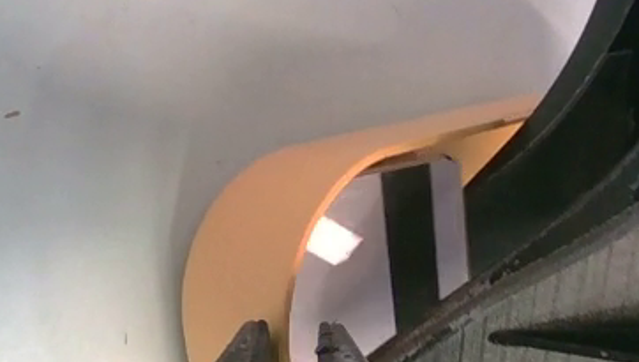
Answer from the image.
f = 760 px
1. Along the viewing direction, how far away is the spot at (x=159, y=286)?
Roughly 17.8 cm
2. Please tell me the depth of the spot at (x=240, y=150) as seen from the camera.
Roughly 19.3 cm
3. Does the spot at (x=145, y=57) lie beyond 8 cm of the camera? Reply YES or NO.
YES
4. Distance between the spot at (x=240, y=150) and the spot at (x=230, y=302) please
Roughly 4.8 cm
5. Measure the spot at (x=159, y=286) to the spot at (x=521, y=297), straight line.
Roughly 8.3 cm
6. If I'm looking through this camera, how far away is the spot at (x=50, y=316)?
Roughly 15.8 cm
7. Which is the far one, the spot at (x=258, y=39) or the spot at (x=230, y=302)?
The spot at (x=258, y=39)
8. What's the range from the camera to the spot at (x=521, y=297)?
Roughly 15.6 cm
